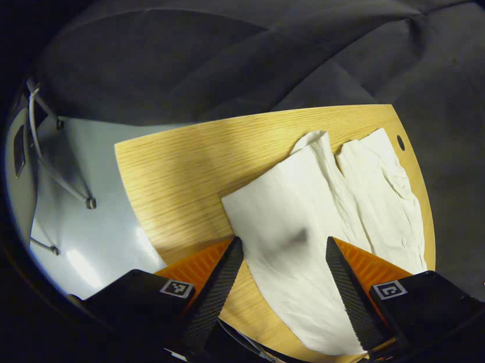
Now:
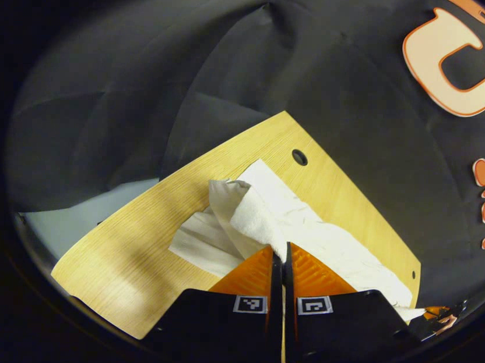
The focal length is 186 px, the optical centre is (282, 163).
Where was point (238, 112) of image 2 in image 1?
[357, 91]
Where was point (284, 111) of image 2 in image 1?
[390, 104]
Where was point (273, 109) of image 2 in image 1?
[383, 99]
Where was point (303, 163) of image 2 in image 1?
[402, 148]
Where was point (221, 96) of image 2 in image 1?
[351, 73]
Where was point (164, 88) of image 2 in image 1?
[313, 47]
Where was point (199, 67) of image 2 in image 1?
[347, 43]
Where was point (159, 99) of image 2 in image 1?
[303, 55]
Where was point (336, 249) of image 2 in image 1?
[411, 224]
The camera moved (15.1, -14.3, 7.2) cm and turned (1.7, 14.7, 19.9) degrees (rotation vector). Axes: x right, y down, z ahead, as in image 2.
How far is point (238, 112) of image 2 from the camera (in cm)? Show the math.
In image 1: (357, 91)
Lens distortion: too large to triangulate
Estimated depth: about 58.2 cm
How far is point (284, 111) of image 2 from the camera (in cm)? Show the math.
In image 1: (390, 104)
Lens distortion: too large to triangulate
Estimated depth: about 64.5 cm
